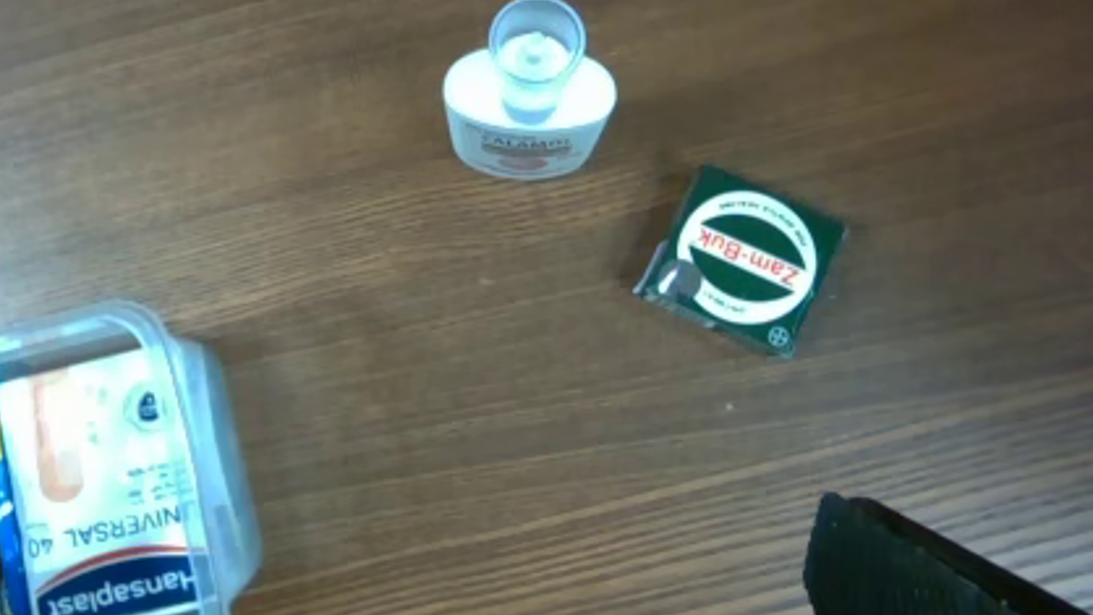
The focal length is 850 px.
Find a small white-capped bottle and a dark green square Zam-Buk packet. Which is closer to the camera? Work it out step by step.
Small white-capped bottle: pixel (526, 90), depth ~ 28.5 cm
Dark green square Zam-Buk packet: pixel (741, 260), depth ~ 35.6 cm
Compare the depths: 28.5 < 35.6
Closer: small white-capped bottle
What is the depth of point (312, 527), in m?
0.378
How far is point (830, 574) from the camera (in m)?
0.092
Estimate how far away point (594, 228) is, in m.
0.392
